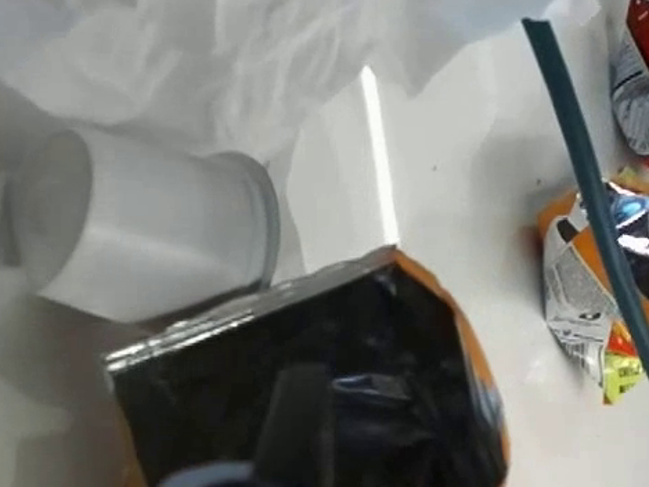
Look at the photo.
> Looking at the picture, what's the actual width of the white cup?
40mm.
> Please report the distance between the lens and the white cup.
213mm.
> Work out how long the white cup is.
60mm.
